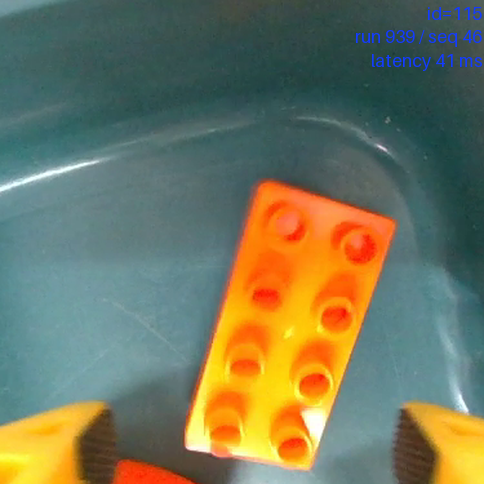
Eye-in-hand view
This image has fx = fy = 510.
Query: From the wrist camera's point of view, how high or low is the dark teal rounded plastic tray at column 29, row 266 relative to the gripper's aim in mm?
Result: Up: 11 millimetres
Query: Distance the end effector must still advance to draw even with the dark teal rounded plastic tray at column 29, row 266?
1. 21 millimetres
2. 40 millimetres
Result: 2.
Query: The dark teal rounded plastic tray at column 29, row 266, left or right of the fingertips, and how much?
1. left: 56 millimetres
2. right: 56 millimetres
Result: 1.
